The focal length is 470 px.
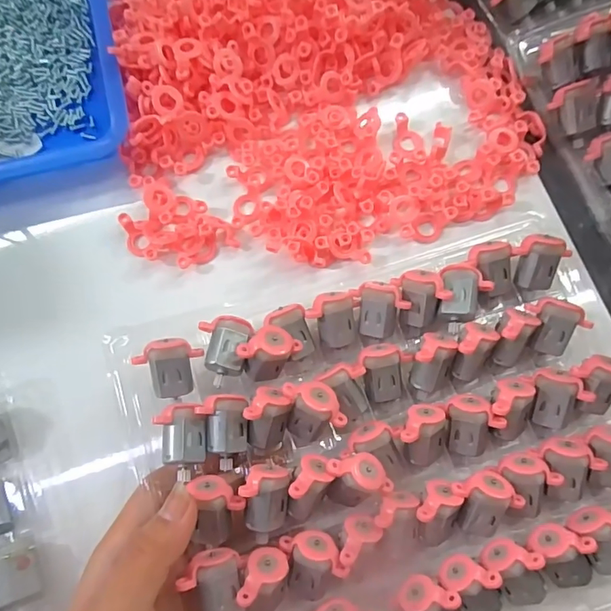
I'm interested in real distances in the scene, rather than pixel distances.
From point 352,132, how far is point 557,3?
17.0 cm

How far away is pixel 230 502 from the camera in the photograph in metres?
0.201

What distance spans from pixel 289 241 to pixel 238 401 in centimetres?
9.4

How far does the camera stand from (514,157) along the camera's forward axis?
0.285 metres

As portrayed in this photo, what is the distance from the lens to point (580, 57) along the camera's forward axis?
1.014ft

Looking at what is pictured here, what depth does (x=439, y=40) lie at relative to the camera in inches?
12.60

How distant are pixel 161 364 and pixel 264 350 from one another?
0.051 meters

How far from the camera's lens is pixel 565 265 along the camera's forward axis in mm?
276

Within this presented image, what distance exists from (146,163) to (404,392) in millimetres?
207

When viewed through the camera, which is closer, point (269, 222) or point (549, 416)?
point (549, 416)

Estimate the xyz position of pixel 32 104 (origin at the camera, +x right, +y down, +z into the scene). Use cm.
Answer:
(-17.4, -12.5, 31.3)

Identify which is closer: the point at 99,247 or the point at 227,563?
the point at 227,563

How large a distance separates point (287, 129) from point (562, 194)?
0.172 meters

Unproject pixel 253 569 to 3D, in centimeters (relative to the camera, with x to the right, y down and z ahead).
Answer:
(-2.3, 11.5, 19.2)

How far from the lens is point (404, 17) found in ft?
1.016

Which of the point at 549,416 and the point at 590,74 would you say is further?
the point at 590,74

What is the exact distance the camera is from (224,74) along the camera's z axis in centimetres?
29.9

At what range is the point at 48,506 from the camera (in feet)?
0.766

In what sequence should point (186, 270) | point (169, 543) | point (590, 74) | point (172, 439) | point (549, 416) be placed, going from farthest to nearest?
point (590, 74)
point (186, 270)
point (549, 416)
point (172, 439)
point (169, 543)

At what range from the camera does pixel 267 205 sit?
28.1 centimetres

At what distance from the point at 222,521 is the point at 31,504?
10.8 cm

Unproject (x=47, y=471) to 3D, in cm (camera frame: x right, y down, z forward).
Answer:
(-13.9, 9.1, 24.3)

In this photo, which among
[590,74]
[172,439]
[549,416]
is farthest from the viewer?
[590,74]
